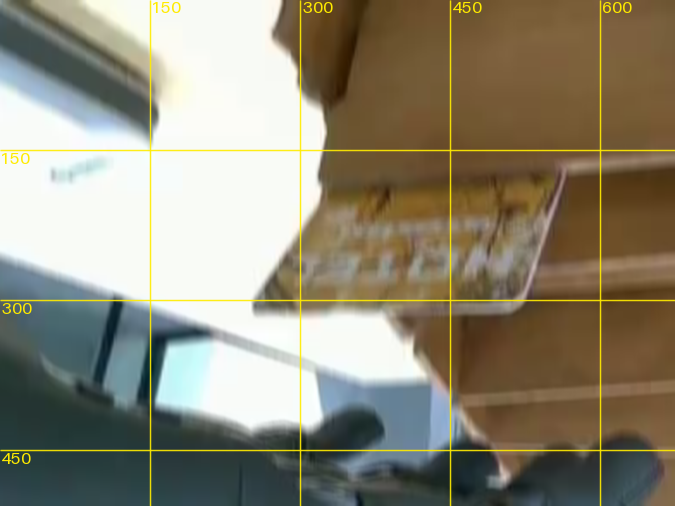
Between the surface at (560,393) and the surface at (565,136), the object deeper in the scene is the surface at (560,393).
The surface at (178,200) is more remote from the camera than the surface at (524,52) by 0.242 m.
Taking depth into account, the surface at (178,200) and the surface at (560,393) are 0.250 m apart.
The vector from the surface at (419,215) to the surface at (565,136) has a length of 0.032 m.
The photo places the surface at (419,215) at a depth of 0.144 m.
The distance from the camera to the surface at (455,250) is 0.131 m.
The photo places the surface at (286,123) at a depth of 0.304 m.
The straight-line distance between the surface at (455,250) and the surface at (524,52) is 0.048 m.
